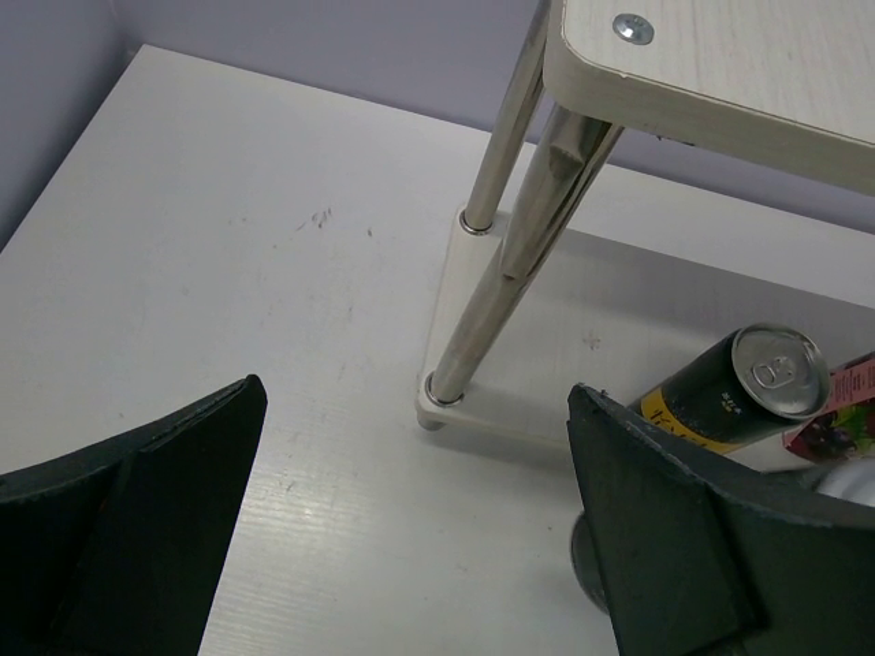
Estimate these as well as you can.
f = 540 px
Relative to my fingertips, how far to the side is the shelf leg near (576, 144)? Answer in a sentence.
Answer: The left/right displacement of the shelf leg near (576, 144) relative to the tool tip is 5.0 cm to the right.
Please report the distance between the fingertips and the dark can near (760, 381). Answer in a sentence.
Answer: The dark can near (760, 381) is located 20.8 cm from the end effector's fingertips.
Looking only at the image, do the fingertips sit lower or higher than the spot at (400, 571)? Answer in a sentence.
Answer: The fingertips are higher in the image.
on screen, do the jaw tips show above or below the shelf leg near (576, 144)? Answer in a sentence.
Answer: The jaw tips appear below the shelf leg near (576, 144) in the image.
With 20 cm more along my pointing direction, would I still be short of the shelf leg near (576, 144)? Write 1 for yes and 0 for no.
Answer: 0
